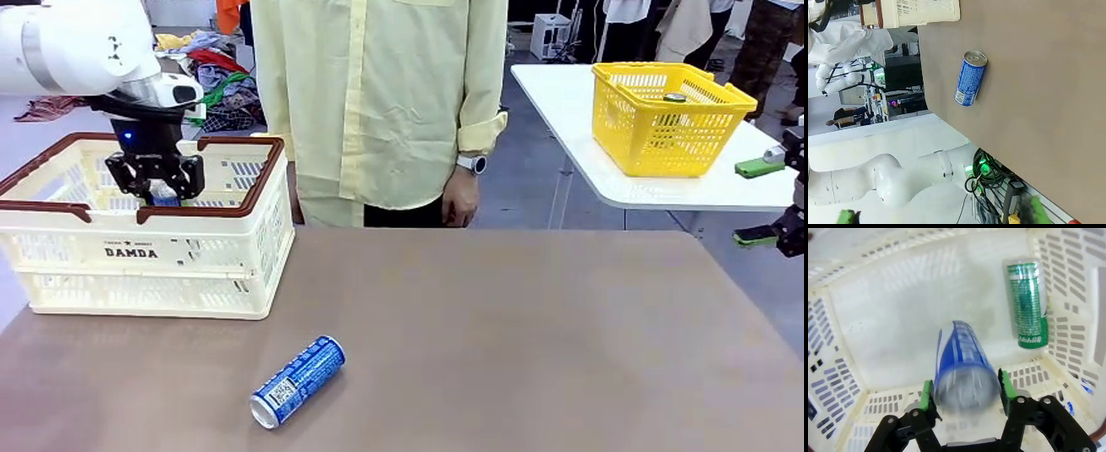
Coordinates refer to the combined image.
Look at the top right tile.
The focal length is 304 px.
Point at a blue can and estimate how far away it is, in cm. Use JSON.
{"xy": [971, 78], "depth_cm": 65.9}
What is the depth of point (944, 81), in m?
0.93
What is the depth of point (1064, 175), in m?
0.47
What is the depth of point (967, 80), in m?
0.67
